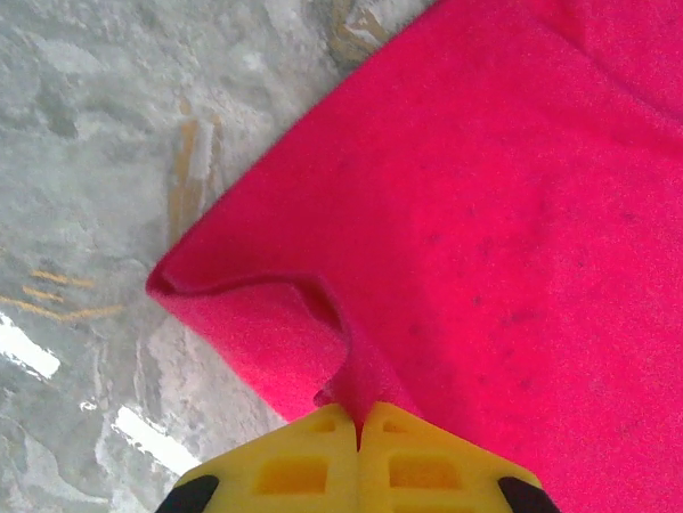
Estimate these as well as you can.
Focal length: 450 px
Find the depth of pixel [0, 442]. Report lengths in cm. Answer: 15.1 centimeters.
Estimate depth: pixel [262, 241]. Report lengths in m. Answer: 0.159 meters.
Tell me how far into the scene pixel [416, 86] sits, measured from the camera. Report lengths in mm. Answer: 164 millimeters.
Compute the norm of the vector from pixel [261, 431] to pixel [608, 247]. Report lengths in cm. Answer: 17.3 centimeters.
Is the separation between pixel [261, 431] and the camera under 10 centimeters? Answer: No.
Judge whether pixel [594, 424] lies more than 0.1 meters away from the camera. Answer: Yes.
